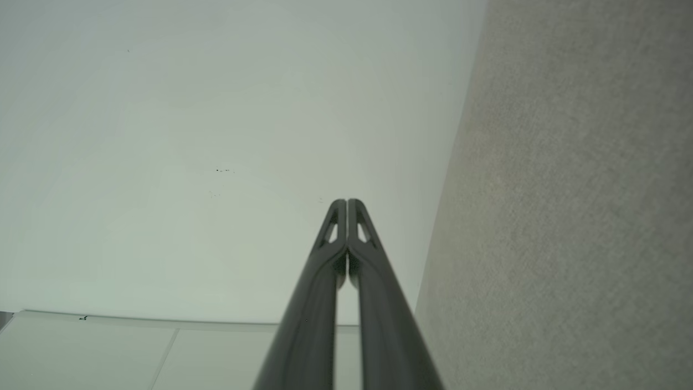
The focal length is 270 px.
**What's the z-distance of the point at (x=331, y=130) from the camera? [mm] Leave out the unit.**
623

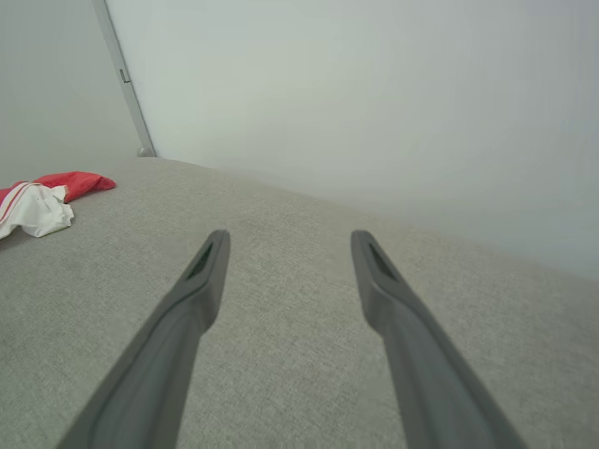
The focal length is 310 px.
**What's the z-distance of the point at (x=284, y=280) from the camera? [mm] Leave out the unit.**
274

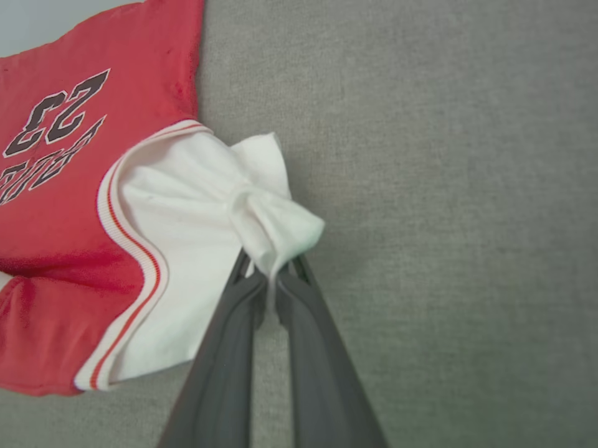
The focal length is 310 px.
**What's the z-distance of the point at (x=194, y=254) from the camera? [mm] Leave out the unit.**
138

